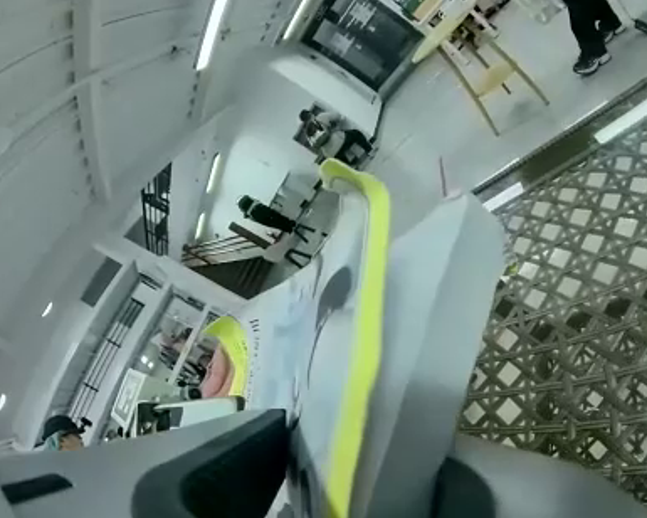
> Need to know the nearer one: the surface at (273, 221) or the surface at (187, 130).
the surface at (187, 130)
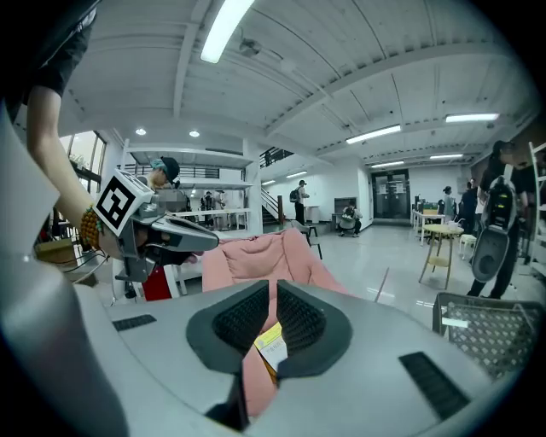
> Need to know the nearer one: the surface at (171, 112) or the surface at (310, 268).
the surface at (310, 268)
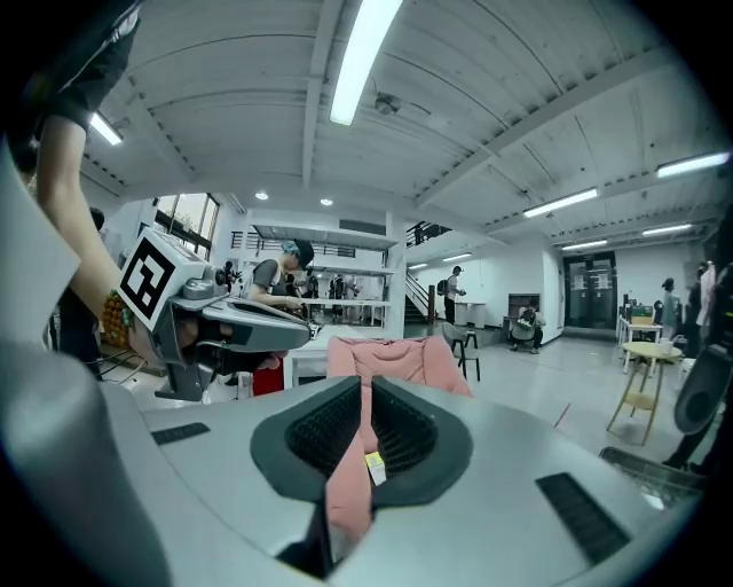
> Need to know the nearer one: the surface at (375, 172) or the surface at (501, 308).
the surface at (375, 172)
